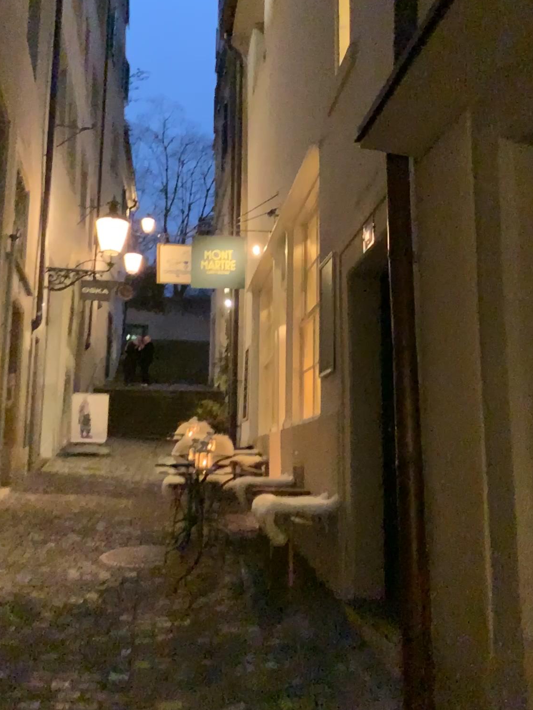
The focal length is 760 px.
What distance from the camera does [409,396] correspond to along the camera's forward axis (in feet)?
9.72

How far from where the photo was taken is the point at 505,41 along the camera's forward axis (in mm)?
2209

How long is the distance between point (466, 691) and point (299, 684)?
3.14ft

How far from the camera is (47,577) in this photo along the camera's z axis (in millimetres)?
4912

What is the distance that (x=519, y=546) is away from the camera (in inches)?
88.1

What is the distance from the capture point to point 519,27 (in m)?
2.12

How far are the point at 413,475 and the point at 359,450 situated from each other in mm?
1550

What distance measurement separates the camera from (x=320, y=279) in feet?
16.3

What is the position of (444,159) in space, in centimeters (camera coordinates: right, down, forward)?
(66, -73, 279)

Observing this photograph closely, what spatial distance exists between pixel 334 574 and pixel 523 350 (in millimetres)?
2561

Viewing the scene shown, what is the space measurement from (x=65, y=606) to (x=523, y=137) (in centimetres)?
355

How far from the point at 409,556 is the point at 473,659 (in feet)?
1.53

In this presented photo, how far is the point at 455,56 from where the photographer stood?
2.28m

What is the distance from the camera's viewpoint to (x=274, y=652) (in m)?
3.66

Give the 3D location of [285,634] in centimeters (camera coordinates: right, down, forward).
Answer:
(10, 143, 389)

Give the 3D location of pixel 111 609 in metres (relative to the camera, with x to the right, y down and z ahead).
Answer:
(-0.89, 1.47, 4.38)

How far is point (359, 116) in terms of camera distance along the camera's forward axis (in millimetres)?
4247

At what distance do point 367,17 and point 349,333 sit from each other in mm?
1810
